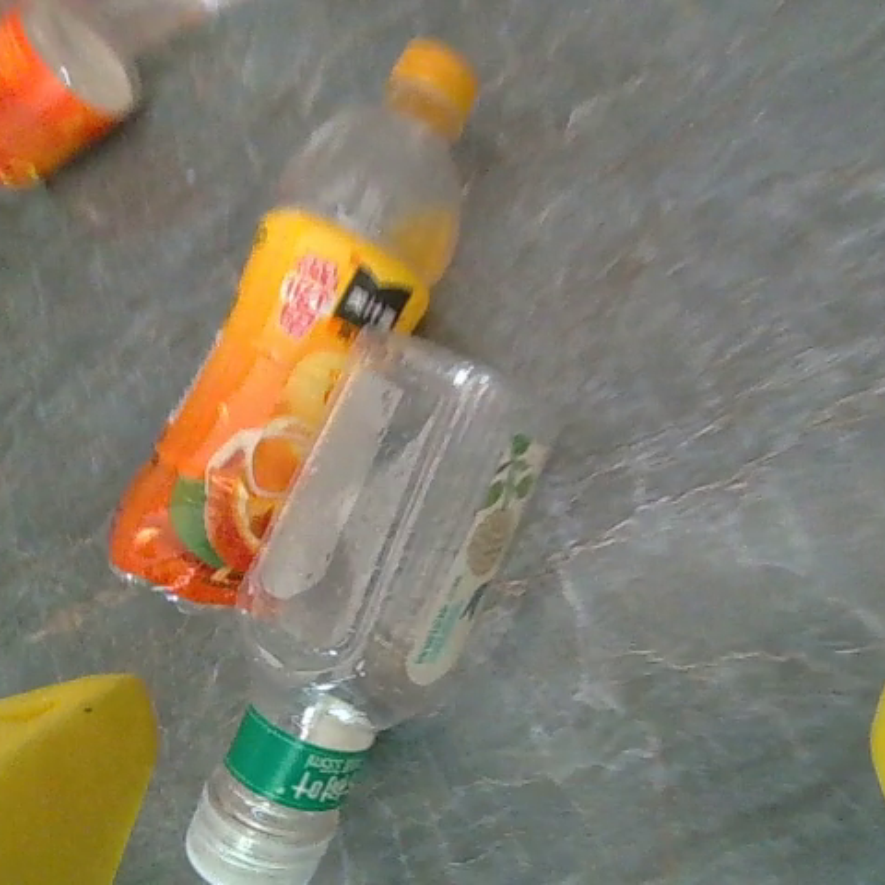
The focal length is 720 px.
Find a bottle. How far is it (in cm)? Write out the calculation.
Location: (358, 238)
Edges: (177, 597), (451, 50)
Span in the image = √((451 - 177)² + (597 - 50)²) = 612 px
Real span ≈ 20.4 cm
Distance = focal length × real span / span in the image = 720 × 20.4 / 612 = 24.0 cm
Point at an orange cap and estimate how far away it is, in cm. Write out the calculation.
Location: (426, 65)
Edges: (402, 53), (474, 101)
Span in the image = √((474 - 402)² + (101 - 53)²) = 87 px
Real span ≈ 3.0 cm
Distance = focal length × real span / span in the image = 720 × 3.0 / 87 = 24.8 cm
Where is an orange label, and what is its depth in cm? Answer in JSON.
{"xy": [0, 111], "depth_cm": 34.1}
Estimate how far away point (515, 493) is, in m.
0.217
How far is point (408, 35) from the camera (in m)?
0.322
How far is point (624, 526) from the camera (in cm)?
22.7
